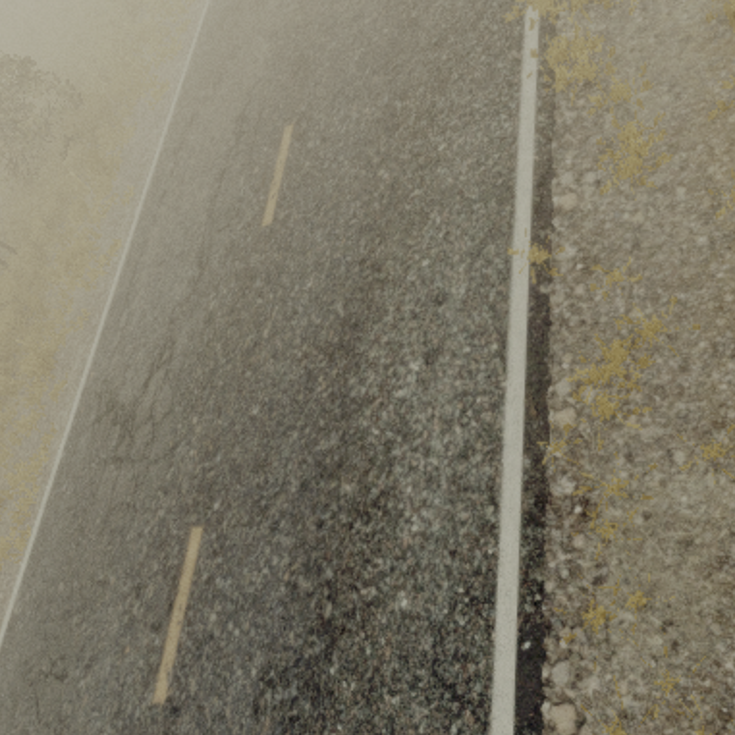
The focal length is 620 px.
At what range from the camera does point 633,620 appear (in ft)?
13.0

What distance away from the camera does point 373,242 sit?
7262mm

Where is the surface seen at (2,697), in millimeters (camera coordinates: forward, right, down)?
(7693, -4422, 4085)

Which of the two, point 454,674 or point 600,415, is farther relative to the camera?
point 600,415

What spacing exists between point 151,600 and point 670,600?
531 centimetres

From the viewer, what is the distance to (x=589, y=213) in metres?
5.90

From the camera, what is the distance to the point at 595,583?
13.9 ft

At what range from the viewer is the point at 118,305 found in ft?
34.5

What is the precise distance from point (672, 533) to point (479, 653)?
1688 mm

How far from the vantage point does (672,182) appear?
5508mm

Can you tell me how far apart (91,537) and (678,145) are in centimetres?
788

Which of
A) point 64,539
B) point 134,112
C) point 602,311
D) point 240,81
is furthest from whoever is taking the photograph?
point 134,112

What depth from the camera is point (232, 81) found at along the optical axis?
11453 mm

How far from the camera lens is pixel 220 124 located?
10991mm

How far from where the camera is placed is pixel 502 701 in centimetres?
410

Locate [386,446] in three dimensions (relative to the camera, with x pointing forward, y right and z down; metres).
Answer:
(5.79, 0.21, 0.77)

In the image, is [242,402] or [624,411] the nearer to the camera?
[624,411]

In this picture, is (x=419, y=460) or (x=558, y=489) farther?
(x=419, y=460)

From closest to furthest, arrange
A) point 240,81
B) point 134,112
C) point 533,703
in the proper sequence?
1. point 533,703
2. point 240,81
3. point 134,112

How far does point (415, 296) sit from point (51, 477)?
6304 millimetres

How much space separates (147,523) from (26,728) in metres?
2.68

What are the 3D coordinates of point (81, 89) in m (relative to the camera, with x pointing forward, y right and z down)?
(15.90, -6.27, -6.09)

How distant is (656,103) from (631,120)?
10.3 inches
